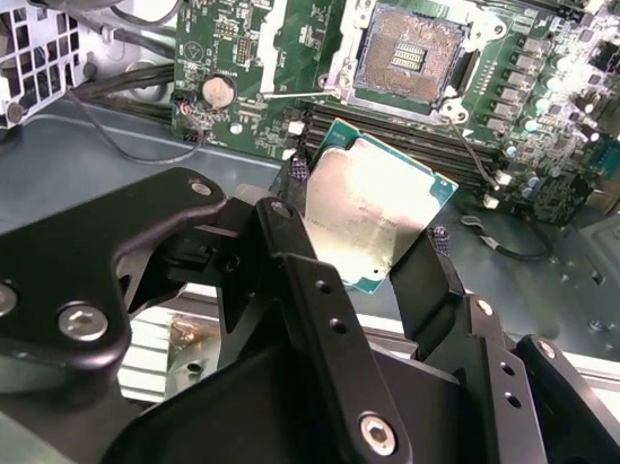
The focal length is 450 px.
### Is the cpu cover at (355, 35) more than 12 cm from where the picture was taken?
Yes

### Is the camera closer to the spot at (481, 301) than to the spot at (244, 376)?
No

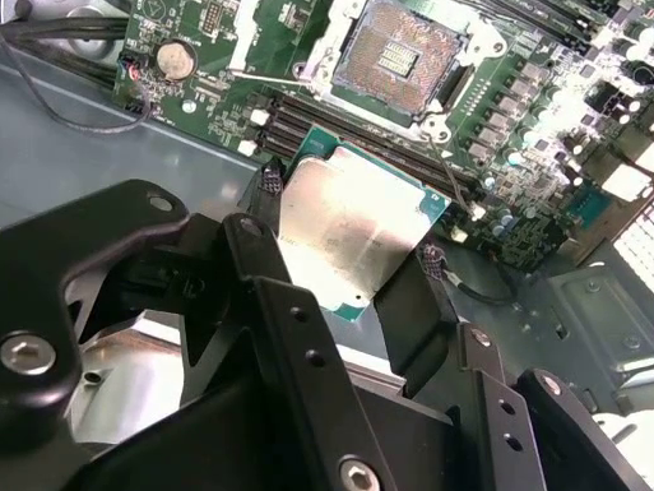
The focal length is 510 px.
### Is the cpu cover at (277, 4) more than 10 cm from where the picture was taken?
Yes

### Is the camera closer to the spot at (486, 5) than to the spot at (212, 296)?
No

